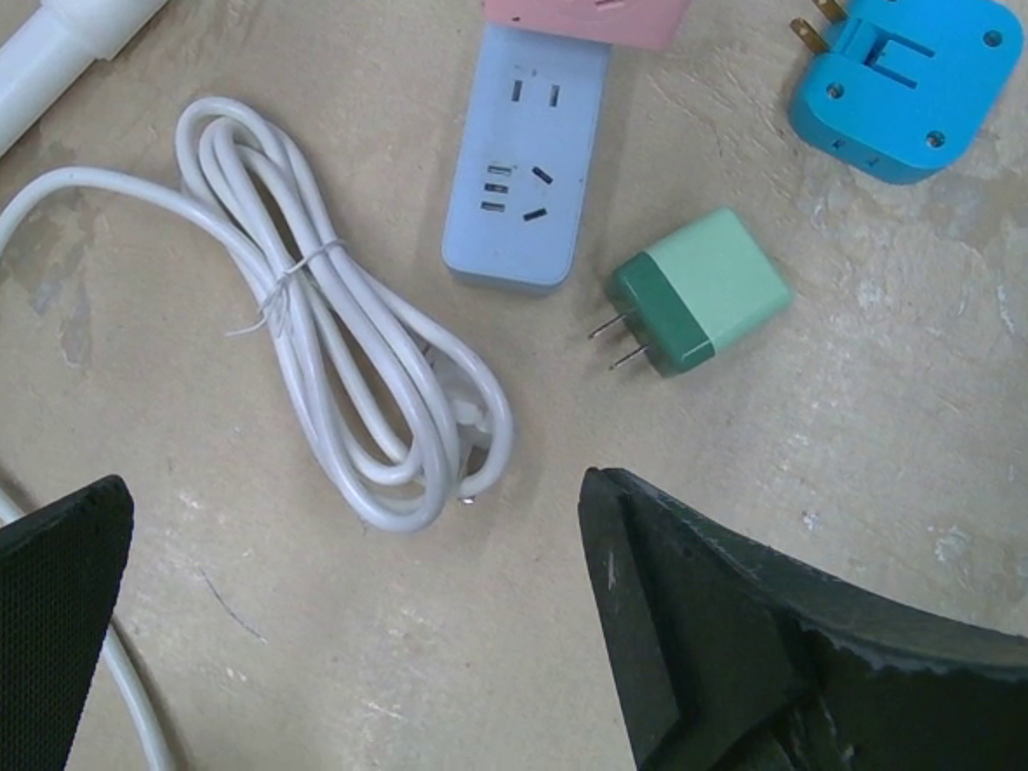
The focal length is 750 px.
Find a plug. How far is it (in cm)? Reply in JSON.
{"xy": [914, 53], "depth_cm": 25.2}
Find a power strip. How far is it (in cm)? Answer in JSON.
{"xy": [520, 180], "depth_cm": 25.0}
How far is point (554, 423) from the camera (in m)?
0.267
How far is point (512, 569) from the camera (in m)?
0.263
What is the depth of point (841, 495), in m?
0.253
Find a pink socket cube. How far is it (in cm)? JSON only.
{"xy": [623, 13], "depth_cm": 21.2}
